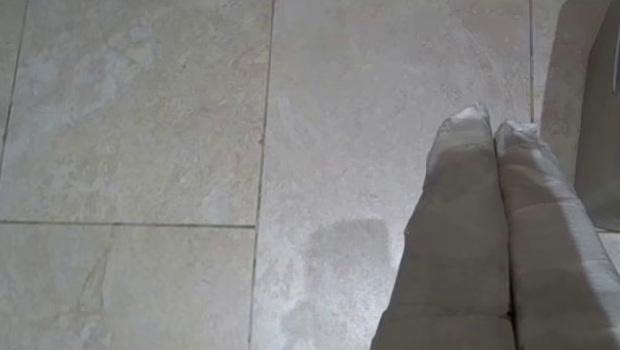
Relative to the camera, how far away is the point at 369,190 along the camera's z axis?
776 millimetres

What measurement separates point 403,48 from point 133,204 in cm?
38.2

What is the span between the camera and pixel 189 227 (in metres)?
0.815

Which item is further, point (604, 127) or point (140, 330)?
point (140, 330)

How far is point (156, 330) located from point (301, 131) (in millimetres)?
290

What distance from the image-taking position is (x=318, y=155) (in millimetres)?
797

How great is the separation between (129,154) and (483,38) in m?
0.464

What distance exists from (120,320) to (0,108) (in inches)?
12.52

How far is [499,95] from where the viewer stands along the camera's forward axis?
0.763m

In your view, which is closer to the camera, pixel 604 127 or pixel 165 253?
pixel 604 127

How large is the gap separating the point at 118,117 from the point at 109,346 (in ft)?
0.914

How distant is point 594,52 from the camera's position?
69.8 cm

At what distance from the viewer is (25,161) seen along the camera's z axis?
2.876 feet

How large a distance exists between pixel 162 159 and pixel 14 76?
9.06 inches

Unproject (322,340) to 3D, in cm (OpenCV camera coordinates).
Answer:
(1.7, 19.1, 75.6)

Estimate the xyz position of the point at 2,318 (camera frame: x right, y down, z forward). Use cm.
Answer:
(-35.8, 17.1, 84.6)

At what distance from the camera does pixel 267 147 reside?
2.666ft

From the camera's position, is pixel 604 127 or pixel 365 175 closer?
pixel 604 127

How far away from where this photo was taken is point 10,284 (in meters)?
0.852

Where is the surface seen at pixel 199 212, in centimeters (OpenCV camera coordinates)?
(-12.8, 4.4, 81.6)

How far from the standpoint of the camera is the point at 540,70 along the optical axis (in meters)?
0.758
